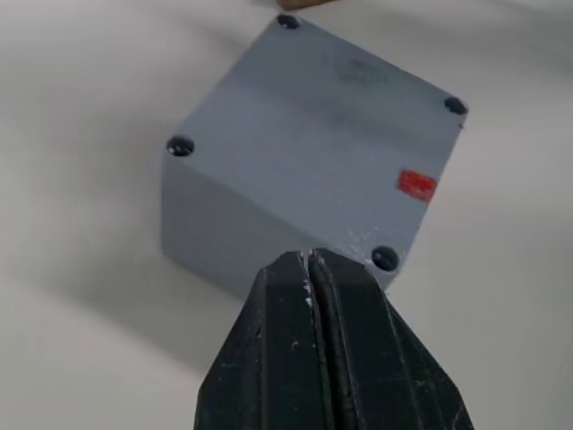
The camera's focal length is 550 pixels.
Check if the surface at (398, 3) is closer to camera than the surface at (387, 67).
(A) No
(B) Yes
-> (A)
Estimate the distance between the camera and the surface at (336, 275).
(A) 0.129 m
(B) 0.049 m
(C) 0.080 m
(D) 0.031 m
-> (C)
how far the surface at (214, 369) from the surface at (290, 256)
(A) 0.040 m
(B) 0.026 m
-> (B)
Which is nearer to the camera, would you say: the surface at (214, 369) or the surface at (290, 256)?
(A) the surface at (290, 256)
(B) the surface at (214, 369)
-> (B)
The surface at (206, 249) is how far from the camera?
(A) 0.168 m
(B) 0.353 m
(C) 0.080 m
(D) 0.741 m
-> (A)
